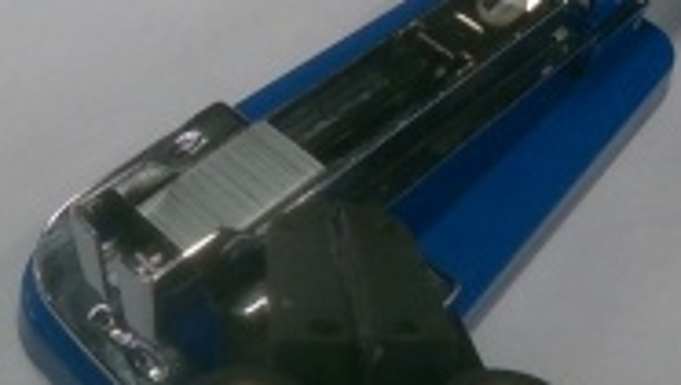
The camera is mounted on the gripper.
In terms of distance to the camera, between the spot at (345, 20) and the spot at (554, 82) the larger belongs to the spot at (345, 20).
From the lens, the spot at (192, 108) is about 15.8 centimeters away.
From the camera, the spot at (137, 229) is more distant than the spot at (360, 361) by 2.1 centimeters.
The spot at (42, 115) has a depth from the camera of 15.2 centimeters.
